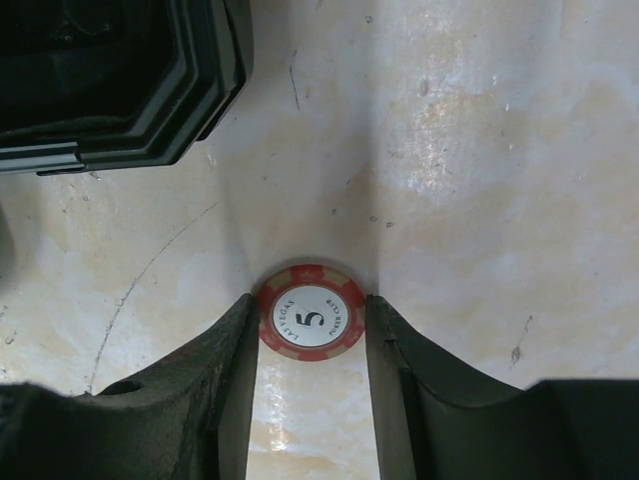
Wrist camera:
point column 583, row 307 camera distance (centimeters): 15.2
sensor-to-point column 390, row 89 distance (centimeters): 12.0
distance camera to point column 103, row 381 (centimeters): 16.9
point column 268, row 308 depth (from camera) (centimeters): 14.8
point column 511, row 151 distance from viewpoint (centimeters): 12.7
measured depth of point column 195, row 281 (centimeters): 14.8
